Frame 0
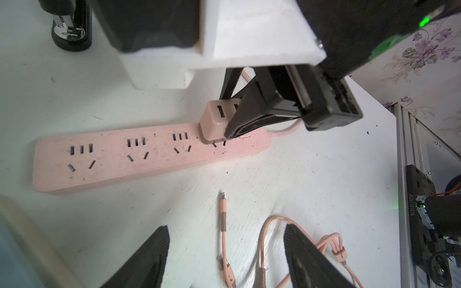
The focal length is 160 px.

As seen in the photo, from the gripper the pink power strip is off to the left.
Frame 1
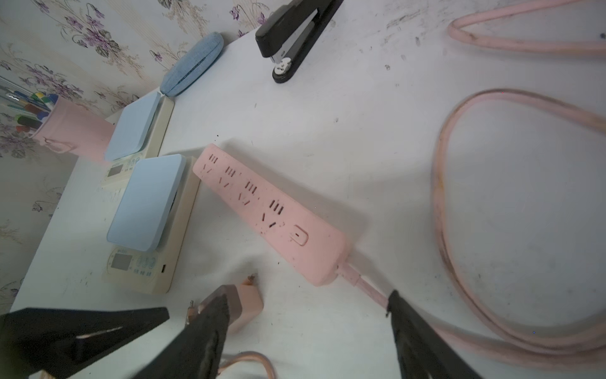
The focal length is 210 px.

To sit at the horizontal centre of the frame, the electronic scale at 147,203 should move right.
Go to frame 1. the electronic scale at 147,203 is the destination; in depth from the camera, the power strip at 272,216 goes farther
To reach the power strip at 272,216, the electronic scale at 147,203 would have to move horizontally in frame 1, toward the right.
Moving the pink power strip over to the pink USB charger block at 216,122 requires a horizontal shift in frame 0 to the right.
